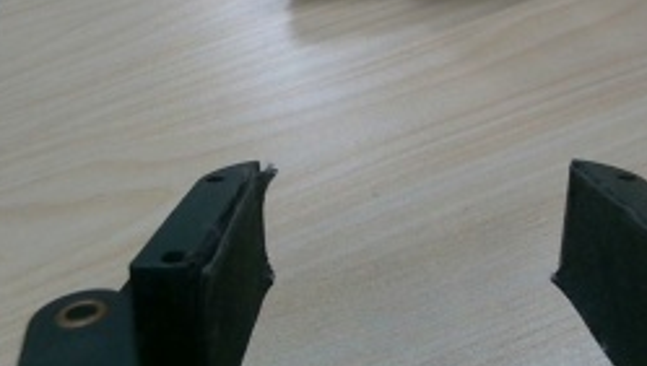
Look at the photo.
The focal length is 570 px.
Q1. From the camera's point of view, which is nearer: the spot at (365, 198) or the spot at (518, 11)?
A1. spot at (365, 198)

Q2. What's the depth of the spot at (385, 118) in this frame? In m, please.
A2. 0.194

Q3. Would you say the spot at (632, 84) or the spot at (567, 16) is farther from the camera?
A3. spot at (567, 16)

